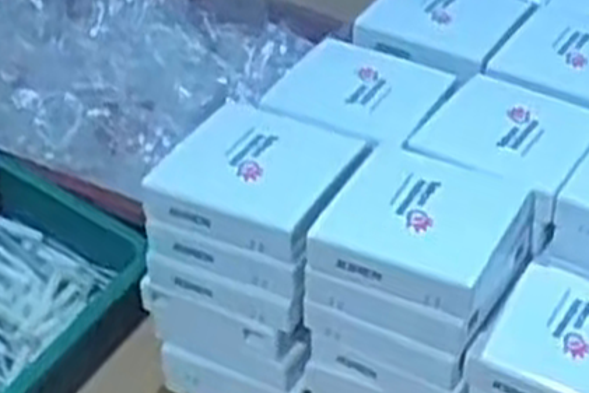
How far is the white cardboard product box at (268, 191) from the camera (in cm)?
56.8
